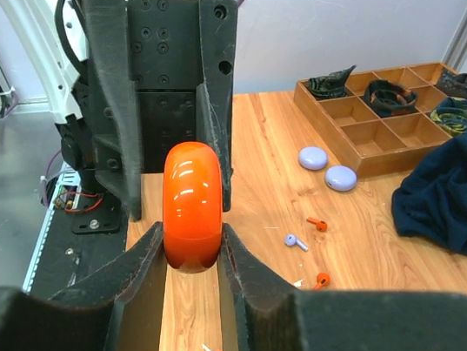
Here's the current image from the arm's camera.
How wide should I open the fingers to get around the glossy orange round charging case at (191, 189)?
Approximately 1.9 centimetres
So how long's the glossy orange round charging case at (191, 189)?
Approximately 4.6 centimetres
How far away does the glossy orange round charging case at (191, 189) sit from the point where this was shot?
Approximately 10.9 centimetres
